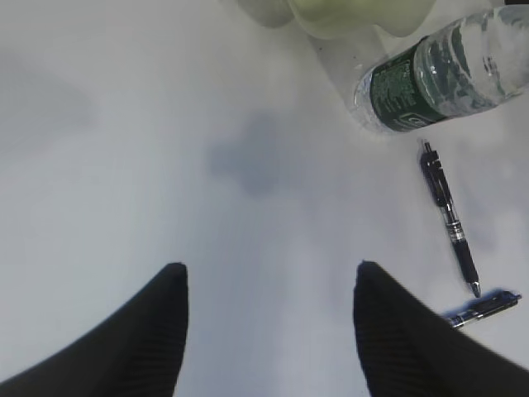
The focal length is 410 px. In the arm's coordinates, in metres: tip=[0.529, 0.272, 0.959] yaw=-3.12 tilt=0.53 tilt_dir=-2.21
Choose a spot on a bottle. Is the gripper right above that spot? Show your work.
Bottle: pixel (467, 68)
Spot straight below the gripper: (182, 239)
Error right in the image ≈ 0.150 m
Error up in the image ≈ 0.108 m
Image right, in the arm's axes = (cos(yaw), sin(yaw)) = (cos(-3.12), sin(-3.12)) = (-1.000, -0.022)
Image up, in the arm's axes = (-sin(yaw), cos(yaw)) = (0.022, -1.000)
Move = error right × image right + error up × image up = 0.150 × (-1.000, -0.022) + 0.108 × (0.022, -1.000) = (-0.148, -0.111) m
Target = tip + move = (0.529, 0.272) + (-0.148, -0.111) = (0.381, 0.161) m
Distance to move = √((-0.148)² + (-0.111)²) = 0.185 m
Lined up (within 0.02 m)? 0.185 ≥ 0.02, so no
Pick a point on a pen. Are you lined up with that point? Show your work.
Pen: pixel (431, 165)
Spot straight below the gripper: (182, 239)
Error right in the image ≈ 0.215 m
Error up in the image ≈ 0.061 m
Image right, in the arm's axes = (cos(yaw), sin(yaw)) = (cos(-3.12), sin(-3.12)) = (-1.000, -0.022)
Image up, in the arm's axes = (-sin(yaw), cos(yaw)) = (0.022, -1.000)
Move = error right × image right + error up × image up = 0.215 × (-1.000, -0.022) + 0.061 × (0.022, -1.000) = (-0.214, -0.066) m
Target = tip + move = (0.529, 0.272) + (-0.214, -0.066) = (0.315, 0.206) m
Distance to move = √((-0.214)² + (-0.066)²) = 0.224 m
Lined up (within 0.02 m)? 0.224 ≥ 0.02, so no
